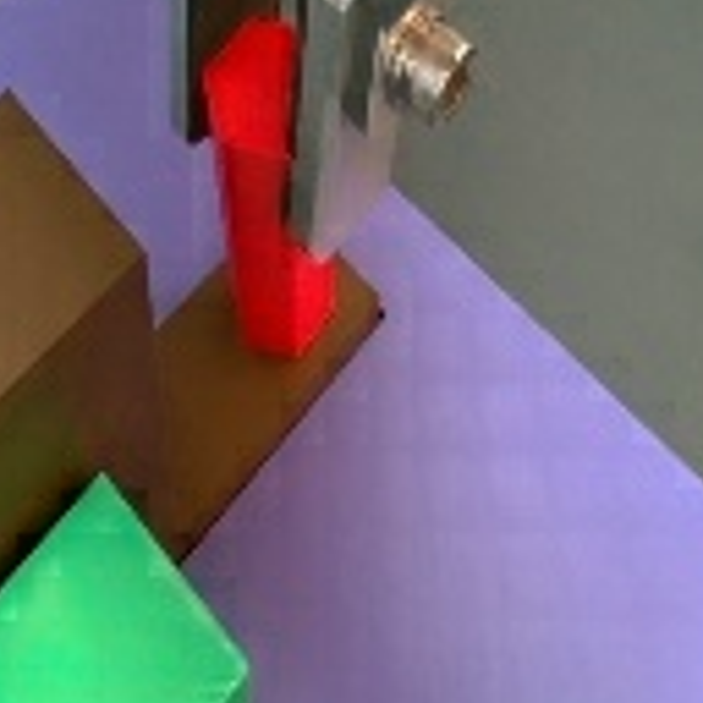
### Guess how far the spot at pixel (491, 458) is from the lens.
I'd estimate 18.9 cm.

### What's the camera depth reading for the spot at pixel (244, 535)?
Roughly 17.6 cm from the viewpoint.

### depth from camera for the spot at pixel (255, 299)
That's 17.3 cm.

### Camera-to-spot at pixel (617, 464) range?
Roughly 19.2 cm from the viewpoint.

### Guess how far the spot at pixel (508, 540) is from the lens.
It's roughly 18.2 cm from the lens.

